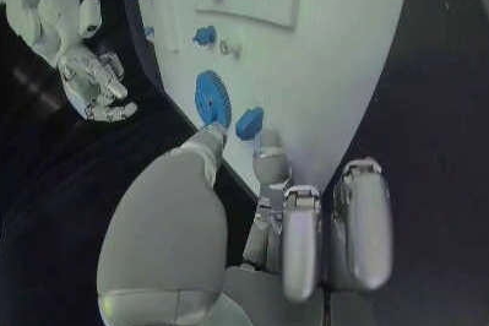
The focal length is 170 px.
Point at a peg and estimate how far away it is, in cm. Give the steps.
Pixel: (248, 123)
Edge pixels: (238, 136), (262, 112)
Apparent size = sqrt((262 - 238)**2 + (136 - 112)**2) = 34 px
Real size ~ 3.2 cm
Depth = focal length * real size / apparent size = 170 * 3.2 / 34 = 16.0 cm
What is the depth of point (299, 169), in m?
0.159
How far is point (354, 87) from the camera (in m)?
0.081
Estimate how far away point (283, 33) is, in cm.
10.0
